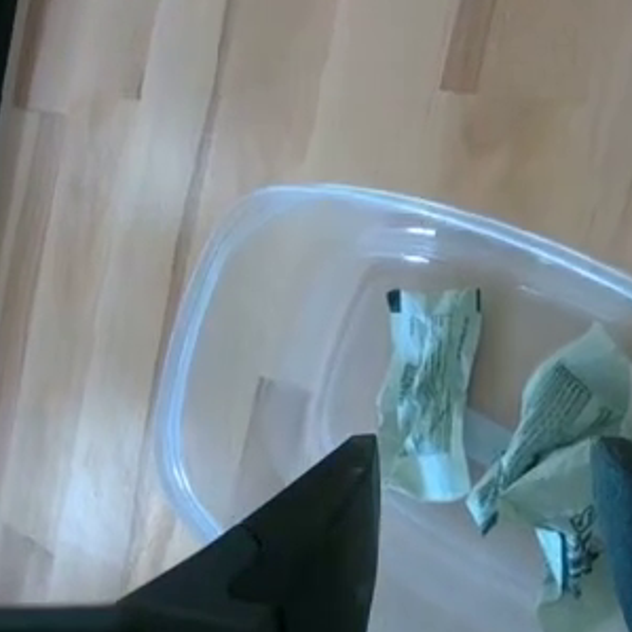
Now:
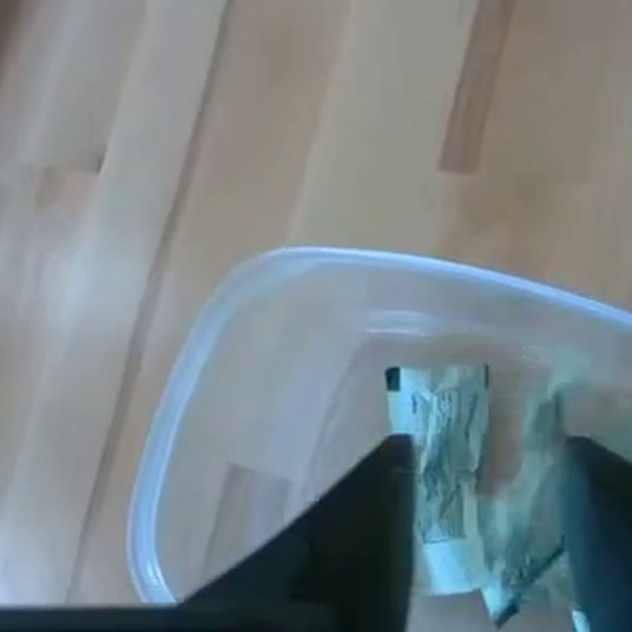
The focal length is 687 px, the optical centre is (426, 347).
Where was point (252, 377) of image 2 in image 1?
[275, 296]
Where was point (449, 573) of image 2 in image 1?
[437, 483]
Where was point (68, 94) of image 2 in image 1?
[109, 18]
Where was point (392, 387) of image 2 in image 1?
[394, 309]
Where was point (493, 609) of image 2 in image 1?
[478, 520]
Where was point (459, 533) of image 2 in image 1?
[446, 449]
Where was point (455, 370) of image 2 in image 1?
[448, 297]
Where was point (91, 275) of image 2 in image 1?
[138, 198]
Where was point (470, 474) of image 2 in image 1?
[460, 393]
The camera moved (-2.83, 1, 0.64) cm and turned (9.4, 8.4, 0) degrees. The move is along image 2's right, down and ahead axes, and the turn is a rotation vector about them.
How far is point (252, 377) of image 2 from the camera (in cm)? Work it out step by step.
Match in image 1: (275, 296)
Lens distortion: small
Corrected for the turn = (275, 296) rotated by (-9.4, -8.4, 0) degrees = (165, 409)
Shift in x = 165 - 252 = -87 px
Pixels from centre = 165 - 426 = -261 px
Depth = (focal length * move right - pixels from centre * move ahead) / shift = (687 * (-2.83) - (-261) * 0.64) / (-87) = (-1944.21 - (-167.04)) / (-87) = -1777.17 / (-87) = 20.4 cm
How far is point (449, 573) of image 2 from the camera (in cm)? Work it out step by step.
Match in image 1: (437, 483)
Lens distortion: small
Corrected for the turn = (437, 483) rotated by (-9.4, -8.4, 0) degrees = (334, 607)
Shift in x = 334 - 449 = -115 px
Pixels from centre = 334 - 426 = -92 px
Depth = (focal length * move right - pixels from centre * move ahead) / shift = (687 * (-2.83) - (-92) * 0.64) / (-115) = (-1944.21 - (-58.88)) / (-115) = -1885.33 / (-115) = 16.4 cm
